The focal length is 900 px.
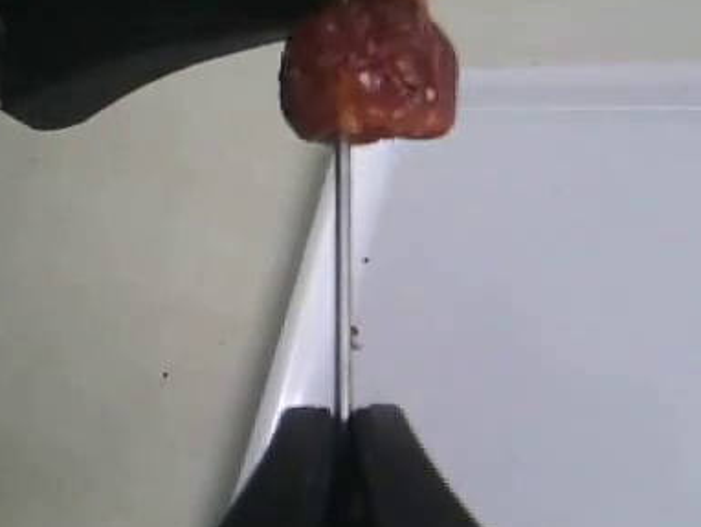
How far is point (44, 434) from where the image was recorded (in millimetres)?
335

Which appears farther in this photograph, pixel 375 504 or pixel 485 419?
pixel 485 419

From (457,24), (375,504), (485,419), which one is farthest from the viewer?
(457,24)

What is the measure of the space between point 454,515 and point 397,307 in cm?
19.8

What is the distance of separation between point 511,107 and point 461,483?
0.395ft

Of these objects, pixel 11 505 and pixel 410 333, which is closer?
pixel 410 333

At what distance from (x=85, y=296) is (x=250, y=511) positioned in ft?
0.910

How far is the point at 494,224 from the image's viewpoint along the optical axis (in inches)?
11.16

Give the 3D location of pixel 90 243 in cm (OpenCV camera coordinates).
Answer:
(-10.4, -0.8, 36.0)

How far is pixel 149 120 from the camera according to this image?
369 mm

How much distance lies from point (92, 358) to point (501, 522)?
6.53 inches

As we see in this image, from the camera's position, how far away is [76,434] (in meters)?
0.329

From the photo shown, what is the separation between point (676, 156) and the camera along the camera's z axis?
266mm

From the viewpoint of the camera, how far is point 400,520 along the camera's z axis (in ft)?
0.290

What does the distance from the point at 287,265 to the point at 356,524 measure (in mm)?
214

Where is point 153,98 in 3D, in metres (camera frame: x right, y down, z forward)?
(-0.082, -0.069, 0.373)

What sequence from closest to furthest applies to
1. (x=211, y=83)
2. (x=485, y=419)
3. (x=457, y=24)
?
(x=485, y=419) → (x=457, y=24) → (x=211, y=83)

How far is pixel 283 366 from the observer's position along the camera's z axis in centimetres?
29.1

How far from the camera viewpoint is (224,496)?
0.294m

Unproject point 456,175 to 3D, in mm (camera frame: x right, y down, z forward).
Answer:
(35, -29, 295)

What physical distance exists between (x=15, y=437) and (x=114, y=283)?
0.067 metres

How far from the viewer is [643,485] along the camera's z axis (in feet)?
0.786

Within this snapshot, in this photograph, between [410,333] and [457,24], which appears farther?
[457,24]
